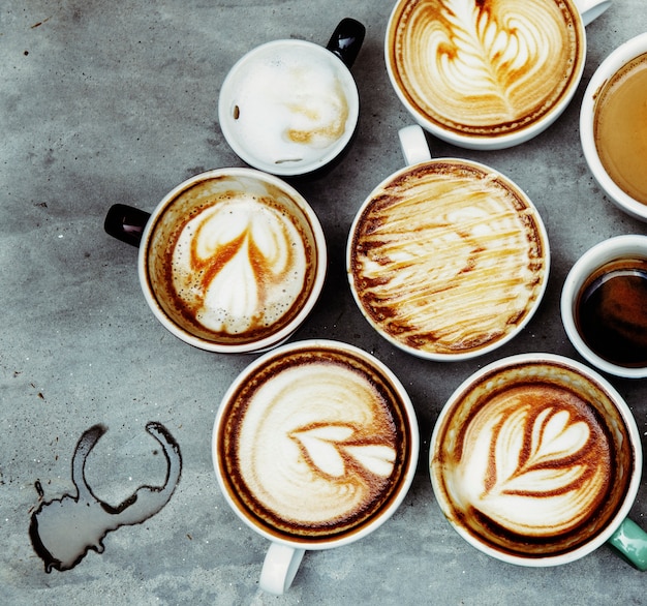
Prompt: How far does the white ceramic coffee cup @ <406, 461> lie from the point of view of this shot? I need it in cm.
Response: 51.5

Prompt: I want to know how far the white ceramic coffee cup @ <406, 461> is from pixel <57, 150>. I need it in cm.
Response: 24.8

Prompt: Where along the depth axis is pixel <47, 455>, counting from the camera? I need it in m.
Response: 0.576

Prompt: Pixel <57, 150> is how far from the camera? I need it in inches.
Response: 23.0

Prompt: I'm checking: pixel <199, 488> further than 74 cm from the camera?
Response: no

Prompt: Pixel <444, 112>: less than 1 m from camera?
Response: yes

